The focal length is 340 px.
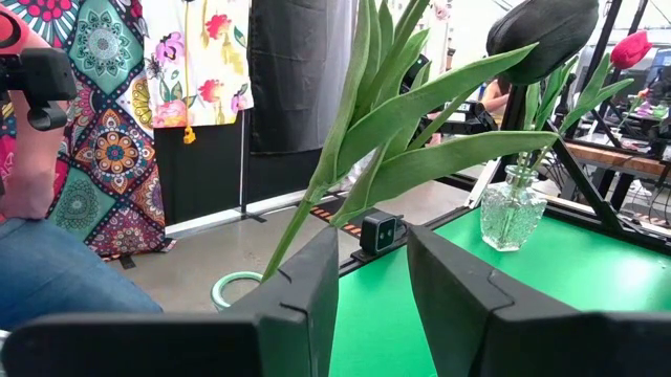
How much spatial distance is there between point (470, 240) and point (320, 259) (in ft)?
1.66

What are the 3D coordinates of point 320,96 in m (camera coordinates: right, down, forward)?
(-0.118, -0.697, 2.562)

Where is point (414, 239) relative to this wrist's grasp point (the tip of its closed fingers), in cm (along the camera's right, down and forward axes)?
(1.2, -0.4, -1.3)

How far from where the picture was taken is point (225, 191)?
233.5cm

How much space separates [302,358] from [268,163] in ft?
8.35

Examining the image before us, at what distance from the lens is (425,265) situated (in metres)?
0.09

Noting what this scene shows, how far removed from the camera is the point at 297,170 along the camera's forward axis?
2796mm

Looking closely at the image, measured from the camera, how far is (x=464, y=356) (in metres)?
0.07

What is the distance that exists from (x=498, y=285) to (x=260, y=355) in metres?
0.05

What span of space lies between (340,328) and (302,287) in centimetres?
27.6

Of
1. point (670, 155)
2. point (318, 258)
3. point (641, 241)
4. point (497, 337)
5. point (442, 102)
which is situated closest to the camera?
point (497, 337)

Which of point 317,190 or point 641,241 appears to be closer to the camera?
point 317,190

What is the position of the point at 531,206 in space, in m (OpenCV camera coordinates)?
(0.290, 0.026, 0.500)

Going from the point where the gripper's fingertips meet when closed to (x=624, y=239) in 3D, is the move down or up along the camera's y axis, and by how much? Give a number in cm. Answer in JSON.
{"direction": "down", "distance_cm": 7.5}

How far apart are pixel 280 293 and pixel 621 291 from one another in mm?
559

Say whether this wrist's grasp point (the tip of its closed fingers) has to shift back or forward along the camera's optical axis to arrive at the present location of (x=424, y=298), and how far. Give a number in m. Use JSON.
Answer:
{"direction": "back", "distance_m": 0.020}

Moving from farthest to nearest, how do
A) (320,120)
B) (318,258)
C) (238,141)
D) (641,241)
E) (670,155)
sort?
(320,120) > (238,141) > (670,155) > (641,241) > (318,258)

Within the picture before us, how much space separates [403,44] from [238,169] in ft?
7.61

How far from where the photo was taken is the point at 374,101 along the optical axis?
0.15 metres

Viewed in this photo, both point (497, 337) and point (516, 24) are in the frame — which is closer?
point (497, 337)

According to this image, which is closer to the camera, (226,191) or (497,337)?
(497,337)

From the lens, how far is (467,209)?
2.145 ft

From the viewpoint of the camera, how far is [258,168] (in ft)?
8.15

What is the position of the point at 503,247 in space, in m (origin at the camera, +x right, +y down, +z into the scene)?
(0.262, 0.092, 0.526)

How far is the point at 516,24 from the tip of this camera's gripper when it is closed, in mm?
122

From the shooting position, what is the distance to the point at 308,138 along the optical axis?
264.3cm

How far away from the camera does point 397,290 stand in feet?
1.26
